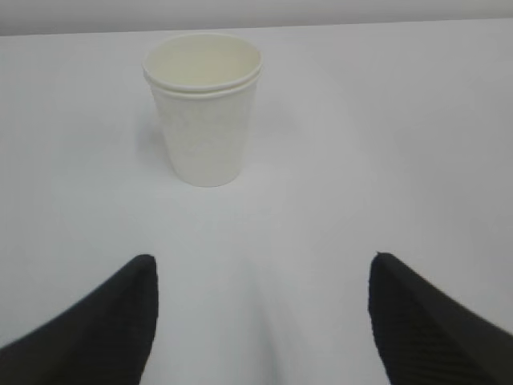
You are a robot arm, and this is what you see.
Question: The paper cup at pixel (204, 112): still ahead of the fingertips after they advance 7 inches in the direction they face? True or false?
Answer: False

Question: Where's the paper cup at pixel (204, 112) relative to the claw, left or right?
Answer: Left, that's it.

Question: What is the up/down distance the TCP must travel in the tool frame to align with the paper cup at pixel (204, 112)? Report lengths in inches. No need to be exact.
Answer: 1 inch up relative to the gripper axis.

